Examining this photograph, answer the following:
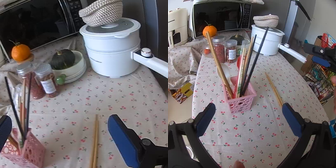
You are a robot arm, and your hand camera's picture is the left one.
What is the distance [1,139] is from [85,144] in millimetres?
263

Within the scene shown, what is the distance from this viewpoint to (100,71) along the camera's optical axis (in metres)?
0.485

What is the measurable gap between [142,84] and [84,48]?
16.77 inches

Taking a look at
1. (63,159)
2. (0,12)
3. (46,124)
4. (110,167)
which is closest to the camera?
(110,167)

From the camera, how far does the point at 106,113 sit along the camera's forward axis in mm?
373

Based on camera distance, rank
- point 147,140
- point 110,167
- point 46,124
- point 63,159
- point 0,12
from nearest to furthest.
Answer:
point 147,140
point 110,167
point 63,159
point 46,124
point 0,12

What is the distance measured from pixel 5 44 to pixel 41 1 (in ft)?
0.891

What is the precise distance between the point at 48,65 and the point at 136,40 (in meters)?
0.315

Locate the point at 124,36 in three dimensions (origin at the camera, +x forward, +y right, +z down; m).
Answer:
(0.343, 0.123, -0.135)

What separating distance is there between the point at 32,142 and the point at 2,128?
20.2 centimetres

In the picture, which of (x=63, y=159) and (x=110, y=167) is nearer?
(x=110, y=167)

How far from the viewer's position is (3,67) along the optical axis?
584mm

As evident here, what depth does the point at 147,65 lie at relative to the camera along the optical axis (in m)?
0.365

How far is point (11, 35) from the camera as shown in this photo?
49.2cm

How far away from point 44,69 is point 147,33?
0.471 meters

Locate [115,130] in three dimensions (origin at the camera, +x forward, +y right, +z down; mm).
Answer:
(99, 27, 38)

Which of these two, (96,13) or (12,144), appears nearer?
(12,144)

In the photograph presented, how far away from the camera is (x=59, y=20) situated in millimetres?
557

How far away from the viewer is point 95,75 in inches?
20.35

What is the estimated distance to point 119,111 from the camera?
36.8cm

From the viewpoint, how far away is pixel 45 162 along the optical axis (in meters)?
0.275

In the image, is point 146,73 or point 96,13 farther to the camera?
point 146,73

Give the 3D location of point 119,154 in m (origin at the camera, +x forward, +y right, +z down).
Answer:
(0.265, 0.094, 0.168)
